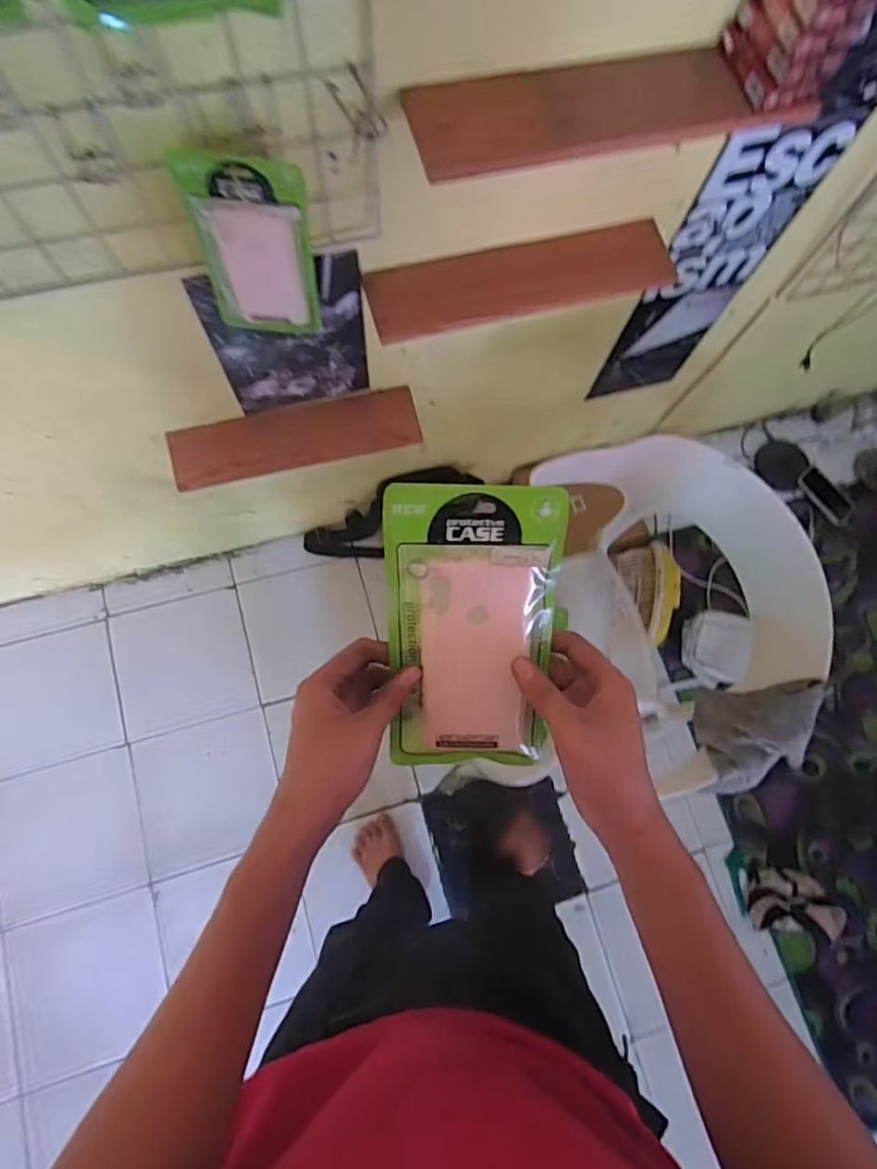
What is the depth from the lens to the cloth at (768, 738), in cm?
76.2
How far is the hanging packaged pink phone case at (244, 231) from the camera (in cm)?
59.7
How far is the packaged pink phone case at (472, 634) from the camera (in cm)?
39.7
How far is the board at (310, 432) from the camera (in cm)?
96.8
